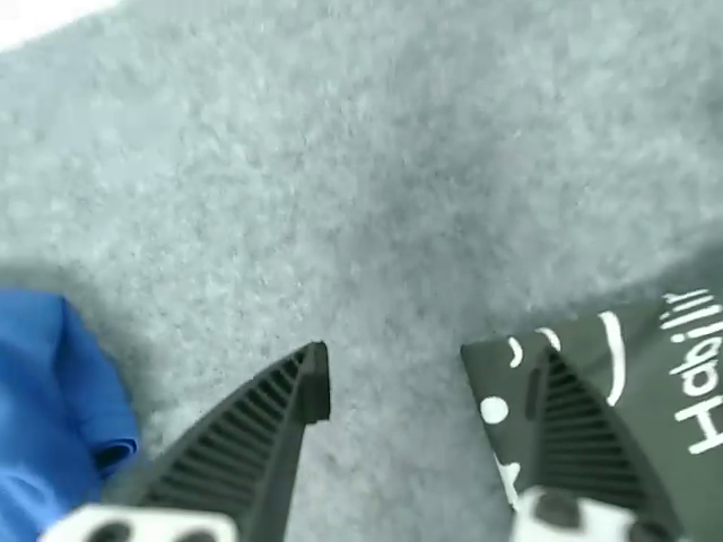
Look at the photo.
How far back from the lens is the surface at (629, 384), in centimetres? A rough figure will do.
21 centimetres.
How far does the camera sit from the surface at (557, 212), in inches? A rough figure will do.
9 inches.
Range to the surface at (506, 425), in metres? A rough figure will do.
0.21 metres.
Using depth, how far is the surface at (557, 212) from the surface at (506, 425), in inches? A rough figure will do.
4 inches.
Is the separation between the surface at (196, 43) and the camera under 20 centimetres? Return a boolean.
False
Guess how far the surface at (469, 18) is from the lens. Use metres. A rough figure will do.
0.24 metres.
